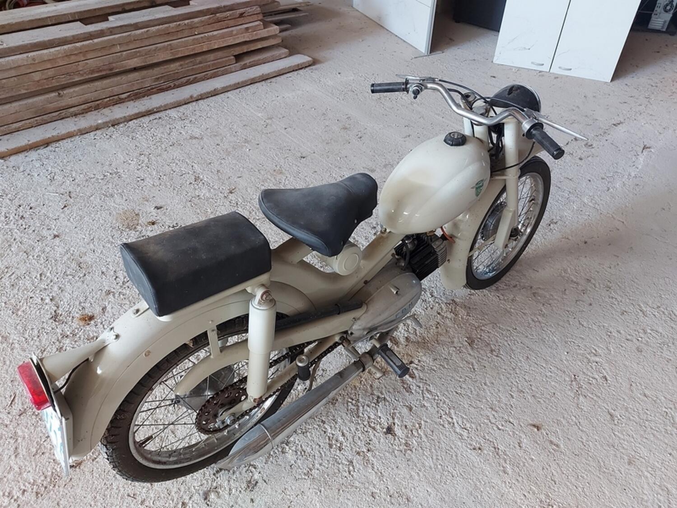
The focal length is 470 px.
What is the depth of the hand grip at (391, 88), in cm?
142.5
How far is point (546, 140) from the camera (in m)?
1.103
